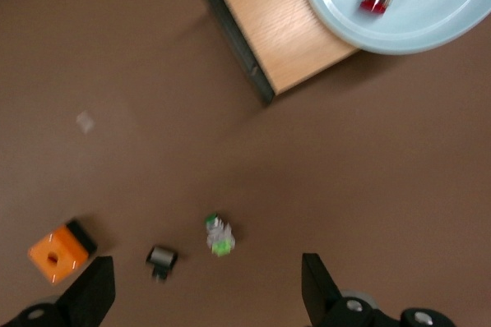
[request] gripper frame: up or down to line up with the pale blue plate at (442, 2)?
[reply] up
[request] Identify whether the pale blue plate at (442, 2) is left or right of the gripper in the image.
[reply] right
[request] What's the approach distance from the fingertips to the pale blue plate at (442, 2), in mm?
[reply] around 144 millimeters
